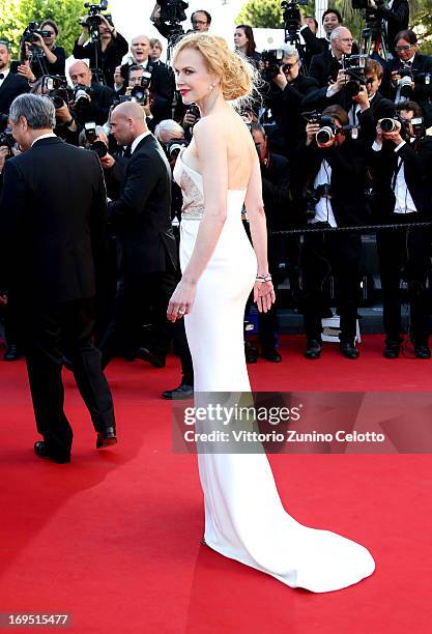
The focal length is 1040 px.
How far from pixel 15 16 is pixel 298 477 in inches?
1215

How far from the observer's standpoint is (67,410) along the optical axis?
18.9ft

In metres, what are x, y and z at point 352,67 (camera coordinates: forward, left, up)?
(7.12, -0.94, 1.71)

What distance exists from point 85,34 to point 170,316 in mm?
7337

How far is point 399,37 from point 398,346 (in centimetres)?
277

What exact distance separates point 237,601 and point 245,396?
715 mm

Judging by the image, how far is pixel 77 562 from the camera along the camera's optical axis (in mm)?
3555

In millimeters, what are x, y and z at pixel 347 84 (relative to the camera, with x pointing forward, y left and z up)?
(7031, -892, 1578)

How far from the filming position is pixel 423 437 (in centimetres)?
508

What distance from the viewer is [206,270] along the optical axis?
11.3ft

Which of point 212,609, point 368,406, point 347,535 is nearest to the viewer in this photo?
point 212,609

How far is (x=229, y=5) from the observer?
34969 mm

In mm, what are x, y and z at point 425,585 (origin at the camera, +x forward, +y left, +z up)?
(3289, -664, -853)

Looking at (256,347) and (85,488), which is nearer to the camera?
(85,488)

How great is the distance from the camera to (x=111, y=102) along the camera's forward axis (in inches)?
328

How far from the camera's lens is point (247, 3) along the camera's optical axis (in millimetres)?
39781

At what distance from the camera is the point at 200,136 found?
3.34 meters

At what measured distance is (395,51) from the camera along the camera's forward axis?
336 inches

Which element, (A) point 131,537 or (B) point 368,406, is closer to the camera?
(A) point 131,537

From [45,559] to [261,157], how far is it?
12.8ft

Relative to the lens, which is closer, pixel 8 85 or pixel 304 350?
pixel 304 350

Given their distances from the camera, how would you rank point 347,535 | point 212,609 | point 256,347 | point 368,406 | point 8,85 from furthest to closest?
point 8,85 → point 256,347 → point 368,406 → point 347,535 → point 212,609

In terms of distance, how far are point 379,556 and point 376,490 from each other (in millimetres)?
751
